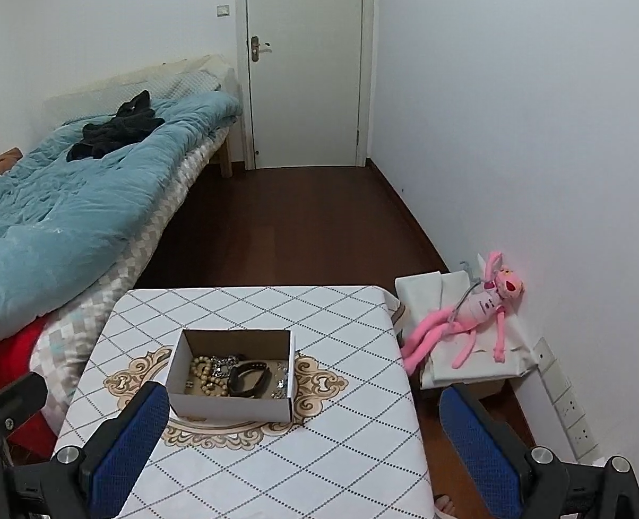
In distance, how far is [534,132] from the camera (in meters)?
0.702

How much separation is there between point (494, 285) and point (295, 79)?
1895mm

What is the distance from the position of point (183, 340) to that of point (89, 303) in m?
0.308

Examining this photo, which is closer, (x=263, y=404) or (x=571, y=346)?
(x=263, y=404)

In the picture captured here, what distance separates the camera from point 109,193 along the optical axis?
0.716m

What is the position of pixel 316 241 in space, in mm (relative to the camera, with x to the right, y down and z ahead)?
(-17, -87, 1610)

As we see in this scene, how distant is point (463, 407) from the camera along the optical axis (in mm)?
89

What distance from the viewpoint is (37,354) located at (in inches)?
16.76

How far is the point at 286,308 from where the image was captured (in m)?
0.614

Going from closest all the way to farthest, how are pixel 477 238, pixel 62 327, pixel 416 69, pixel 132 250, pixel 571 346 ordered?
pixel 62 327 < pixel 571 346 < pixel 132 250 < pixel 477 238 < pixel 416 69

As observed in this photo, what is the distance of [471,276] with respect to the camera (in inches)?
39.82

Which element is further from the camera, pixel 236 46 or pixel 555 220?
pixel 236 46

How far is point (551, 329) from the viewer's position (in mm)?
686

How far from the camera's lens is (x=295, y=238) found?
1.635 meters

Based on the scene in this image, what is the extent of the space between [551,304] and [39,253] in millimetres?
1204

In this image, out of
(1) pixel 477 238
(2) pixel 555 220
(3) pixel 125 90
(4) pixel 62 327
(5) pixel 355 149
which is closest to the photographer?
(4) pixel 62 327

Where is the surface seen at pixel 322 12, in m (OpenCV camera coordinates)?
(0.047, -1.681, 1.753)

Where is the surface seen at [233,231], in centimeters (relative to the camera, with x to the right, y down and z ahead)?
(-44.5, -15.0, 167.0)

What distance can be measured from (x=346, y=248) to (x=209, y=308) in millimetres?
1034

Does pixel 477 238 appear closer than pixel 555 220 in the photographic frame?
No

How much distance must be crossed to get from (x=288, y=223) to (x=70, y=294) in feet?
4.222

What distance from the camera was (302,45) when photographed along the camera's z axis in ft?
6.206

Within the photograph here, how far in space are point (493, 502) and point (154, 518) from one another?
428mm
